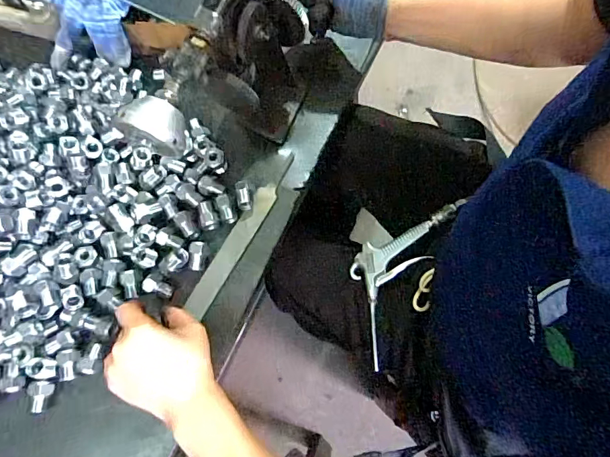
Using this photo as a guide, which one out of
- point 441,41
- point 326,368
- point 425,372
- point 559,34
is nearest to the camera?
point 559,34

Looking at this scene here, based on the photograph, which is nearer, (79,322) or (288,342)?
(79,322)

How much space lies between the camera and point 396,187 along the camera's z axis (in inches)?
23.41

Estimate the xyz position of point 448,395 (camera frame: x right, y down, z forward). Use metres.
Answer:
(0.173, 0.201, 0.488)

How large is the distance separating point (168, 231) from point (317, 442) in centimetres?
67.1

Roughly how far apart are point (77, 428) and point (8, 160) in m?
0.289

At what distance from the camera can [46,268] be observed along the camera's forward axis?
44.0 centimetres

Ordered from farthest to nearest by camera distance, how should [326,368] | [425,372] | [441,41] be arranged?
[326,368] > [425,372] > [441,41]

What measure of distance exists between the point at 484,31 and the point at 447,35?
38mm

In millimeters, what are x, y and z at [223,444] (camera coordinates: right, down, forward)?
(-64, 173, 335)

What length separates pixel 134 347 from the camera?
35.6 cm

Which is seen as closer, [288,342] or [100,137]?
[100,137]

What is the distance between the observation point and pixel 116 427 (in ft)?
1.403

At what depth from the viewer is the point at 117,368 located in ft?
1.165

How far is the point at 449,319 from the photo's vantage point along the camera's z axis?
0.508 meters

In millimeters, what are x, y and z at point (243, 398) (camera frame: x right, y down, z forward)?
(-142, 400, 983)

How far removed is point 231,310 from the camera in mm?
454

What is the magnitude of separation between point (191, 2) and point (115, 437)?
1.653 feet

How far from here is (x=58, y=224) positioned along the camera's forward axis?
46.5cm

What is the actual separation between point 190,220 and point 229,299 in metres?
0.095

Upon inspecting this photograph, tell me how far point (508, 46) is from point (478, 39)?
3.2 centimetres

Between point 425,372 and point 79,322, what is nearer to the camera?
point 79,322

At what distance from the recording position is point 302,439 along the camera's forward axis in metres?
0.913
